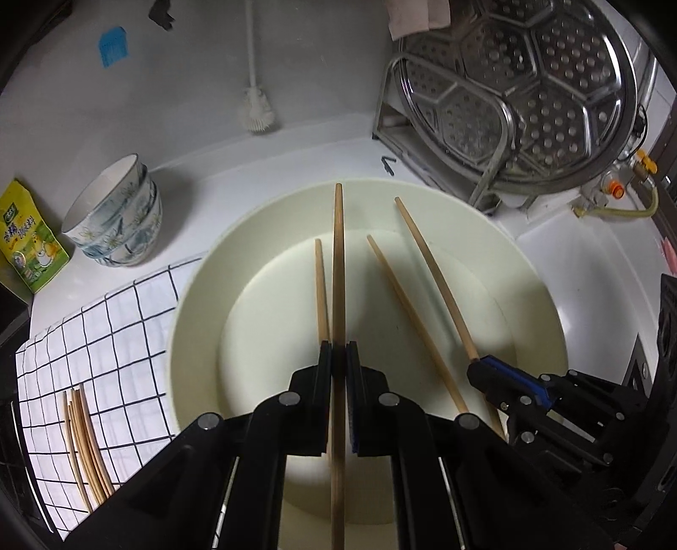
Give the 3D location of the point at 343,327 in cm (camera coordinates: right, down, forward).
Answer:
(0.3, 2.3, 13.5)

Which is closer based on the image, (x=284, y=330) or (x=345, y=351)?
(x=345, y=351)

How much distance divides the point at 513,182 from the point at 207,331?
323 mm

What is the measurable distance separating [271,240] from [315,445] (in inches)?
6.95

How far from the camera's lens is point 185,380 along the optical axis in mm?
135

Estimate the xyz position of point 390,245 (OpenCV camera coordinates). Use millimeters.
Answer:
(51, -37, 245)

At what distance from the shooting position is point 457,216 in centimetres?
21.7

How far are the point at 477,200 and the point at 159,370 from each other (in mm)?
385

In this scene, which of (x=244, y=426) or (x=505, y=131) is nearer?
(x=244, y=426)

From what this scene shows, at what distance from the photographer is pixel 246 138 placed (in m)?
0.31

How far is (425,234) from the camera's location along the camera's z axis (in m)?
0.25

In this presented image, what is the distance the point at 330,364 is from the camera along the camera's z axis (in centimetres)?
10.4

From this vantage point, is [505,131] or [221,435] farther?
[505,131]

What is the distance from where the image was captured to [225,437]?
6.4 centimetres

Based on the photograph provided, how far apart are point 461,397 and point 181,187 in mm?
420

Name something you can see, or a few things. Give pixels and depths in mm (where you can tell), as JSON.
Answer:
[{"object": "cream basin", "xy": [203, 305], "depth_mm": 165}, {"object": "checked cloth", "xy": [106, 322]}]

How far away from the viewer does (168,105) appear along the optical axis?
0.692 feet

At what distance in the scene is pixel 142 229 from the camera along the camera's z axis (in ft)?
0.68
